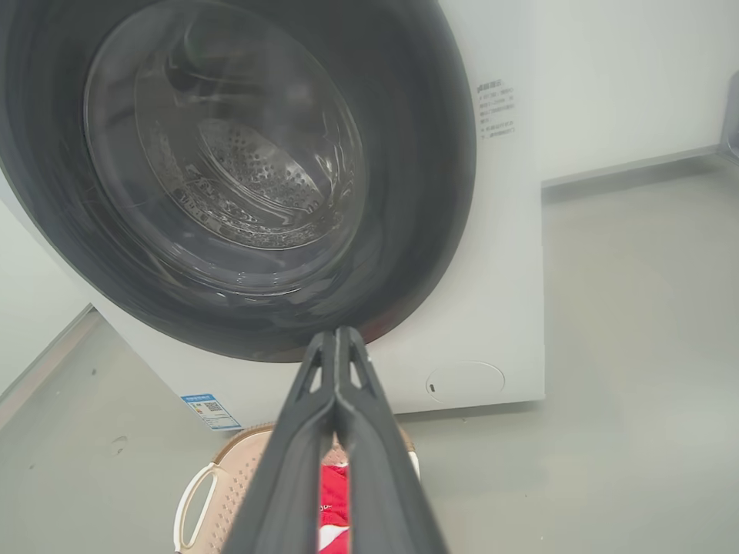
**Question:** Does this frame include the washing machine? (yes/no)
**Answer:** yes

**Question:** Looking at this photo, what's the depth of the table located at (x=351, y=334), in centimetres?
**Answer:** table not found

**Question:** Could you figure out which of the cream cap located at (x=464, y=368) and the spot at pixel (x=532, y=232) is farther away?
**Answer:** cream cap not visible

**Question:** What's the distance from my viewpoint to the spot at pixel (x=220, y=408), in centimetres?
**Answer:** approx. 57.2 cm

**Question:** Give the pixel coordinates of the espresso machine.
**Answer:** can't see any espresso machine

